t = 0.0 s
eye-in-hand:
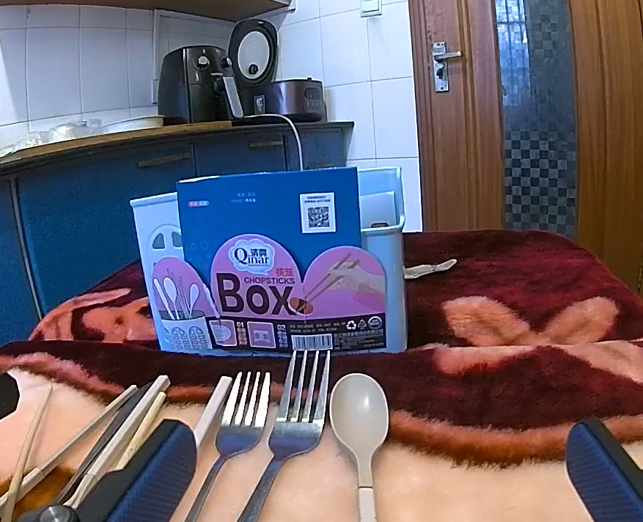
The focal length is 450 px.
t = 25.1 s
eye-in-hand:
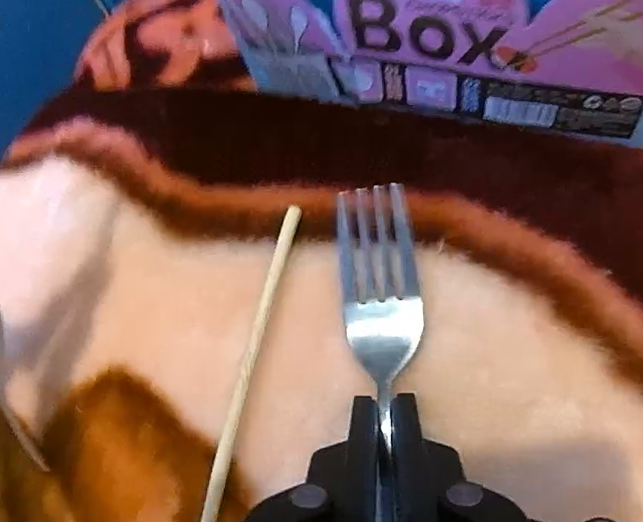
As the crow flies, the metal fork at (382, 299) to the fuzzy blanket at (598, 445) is 3.1 in.
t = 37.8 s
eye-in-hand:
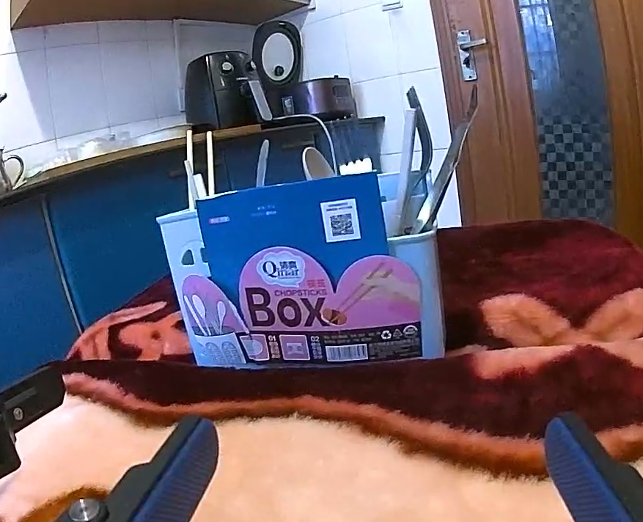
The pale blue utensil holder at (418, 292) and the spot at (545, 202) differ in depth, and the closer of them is the pale blue utensil holder at (418, 292).
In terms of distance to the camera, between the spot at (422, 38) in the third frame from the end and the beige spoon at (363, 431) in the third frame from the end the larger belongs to the spot at (422, 38) in the third frame from the end.
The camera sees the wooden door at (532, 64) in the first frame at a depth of 49.4 in.
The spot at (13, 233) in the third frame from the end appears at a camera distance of 26.2 in.
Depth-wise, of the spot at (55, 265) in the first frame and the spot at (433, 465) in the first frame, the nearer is the spot at (433, 465) in the first frame.
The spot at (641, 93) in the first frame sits 43.0 in from the camera.
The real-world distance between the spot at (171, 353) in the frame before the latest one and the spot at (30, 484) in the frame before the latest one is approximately 3.8 in.
